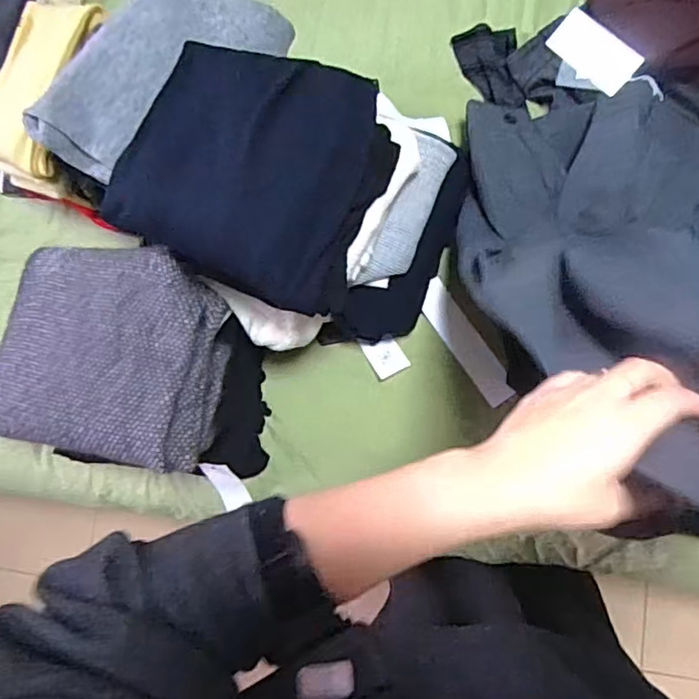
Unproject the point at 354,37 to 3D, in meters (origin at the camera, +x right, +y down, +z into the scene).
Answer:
(0.007, -0.456, 0.872)

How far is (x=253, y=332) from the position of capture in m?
0.70

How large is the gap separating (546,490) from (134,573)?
0.670 ft

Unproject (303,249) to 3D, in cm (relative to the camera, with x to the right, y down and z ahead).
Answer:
(-4.4, -9.6, 57.2)

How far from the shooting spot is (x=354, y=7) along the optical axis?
87.9cm

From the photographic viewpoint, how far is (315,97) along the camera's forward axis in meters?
0.58

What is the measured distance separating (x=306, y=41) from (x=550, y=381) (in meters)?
0.73

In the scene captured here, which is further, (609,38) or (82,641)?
(609,38)

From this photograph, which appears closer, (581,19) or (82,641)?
(82,641)

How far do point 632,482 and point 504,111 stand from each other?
0.61 metres

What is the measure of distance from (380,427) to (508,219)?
1.018ft

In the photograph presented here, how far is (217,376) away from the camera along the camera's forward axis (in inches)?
28.33

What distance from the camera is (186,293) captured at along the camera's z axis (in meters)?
0.65

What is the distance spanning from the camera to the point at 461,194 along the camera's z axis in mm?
790

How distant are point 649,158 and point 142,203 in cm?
57.1

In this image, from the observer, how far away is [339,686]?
27.3 cm

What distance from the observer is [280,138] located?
0.57 meters

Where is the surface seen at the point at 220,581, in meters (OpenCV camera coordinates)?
(-0.059, 0.106, 0.272)

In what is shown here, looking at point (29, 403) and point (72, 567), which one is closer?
point (72, 567)

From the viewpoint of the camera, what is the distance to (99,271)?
2.227 feet

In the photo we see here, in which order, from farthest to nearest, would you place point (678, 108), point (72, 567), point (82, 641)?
point (678, 108) → point (72, 567) → point (82, 641)

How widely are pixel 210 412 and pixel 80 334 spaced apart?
0.550ft

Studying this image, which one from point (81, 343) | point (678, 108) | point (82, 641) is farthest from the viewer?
point (678, 108)
